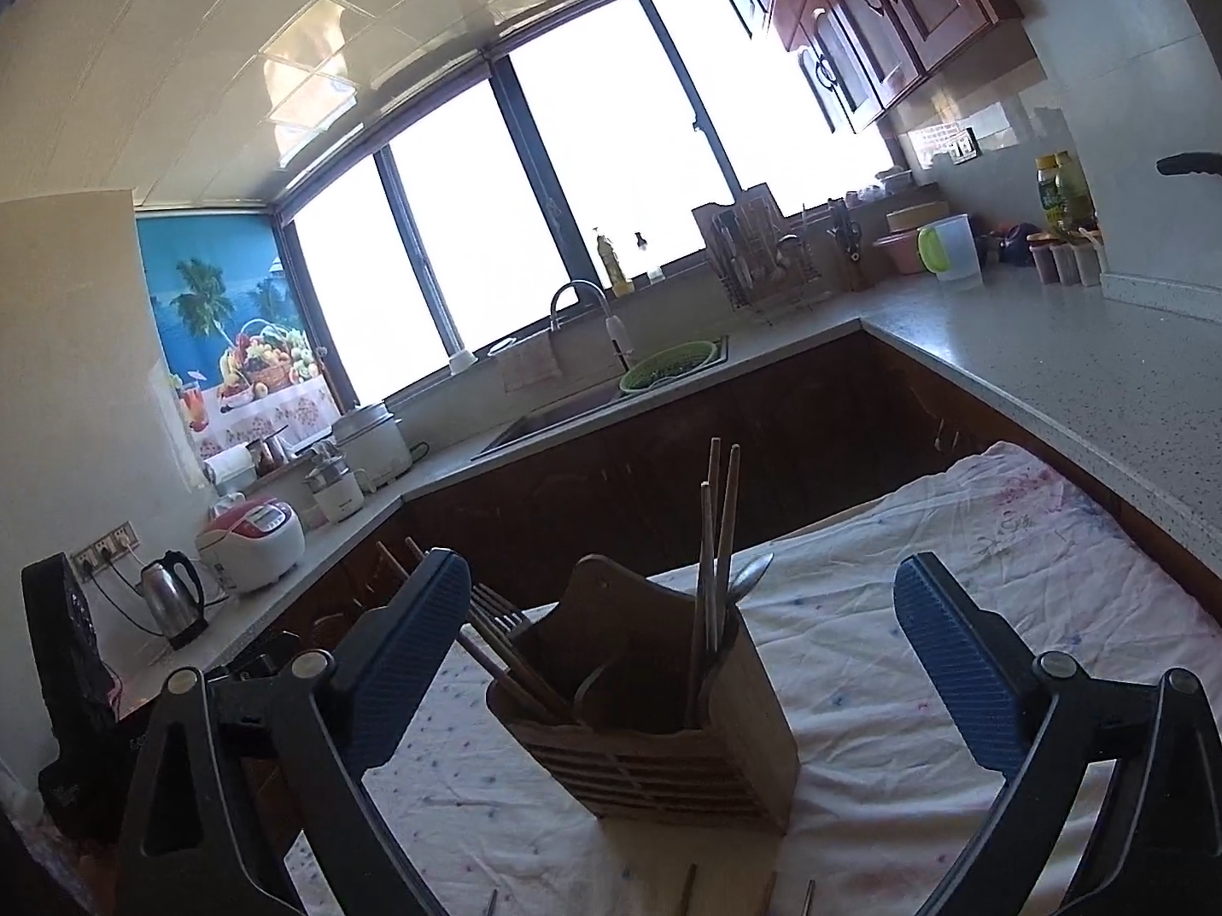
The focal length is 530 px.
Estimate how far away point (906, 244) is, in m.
1.413
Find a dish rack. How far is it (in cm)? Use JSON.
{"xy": [754, 247], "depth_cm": 152.9}
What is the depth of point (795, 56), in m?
1.525
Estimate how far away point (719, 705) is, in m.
0.211
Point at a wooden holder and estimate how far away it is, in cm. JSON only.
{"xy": [731, 771], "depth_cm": 21.6}
